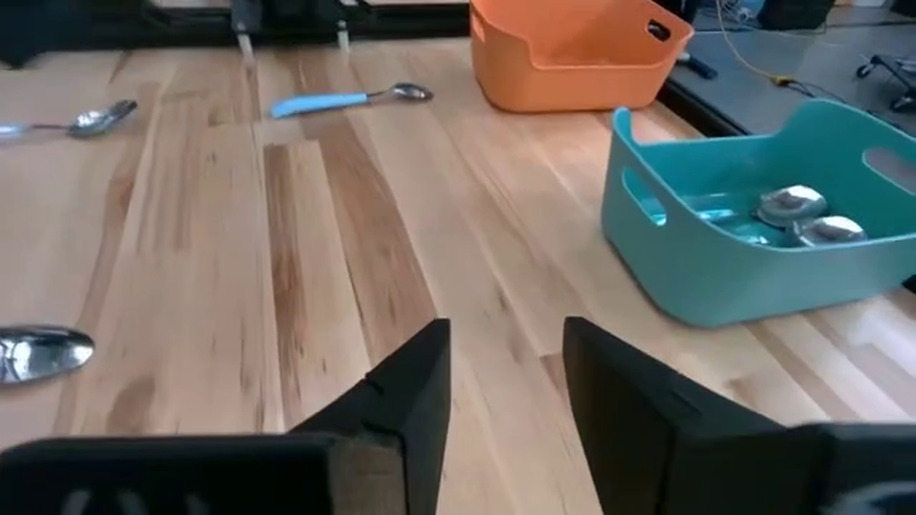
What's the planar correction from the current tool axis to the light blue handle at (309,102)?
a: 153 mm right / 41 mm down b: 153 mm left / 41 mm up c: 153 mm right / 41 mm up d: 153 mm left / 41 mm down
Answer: b
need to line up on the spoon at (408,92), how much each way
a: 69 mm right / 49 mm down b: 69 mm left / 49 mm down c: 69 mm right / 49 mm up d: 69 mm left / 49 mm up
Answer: d
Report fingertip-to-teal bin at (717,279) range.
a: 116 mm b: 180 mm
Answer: b
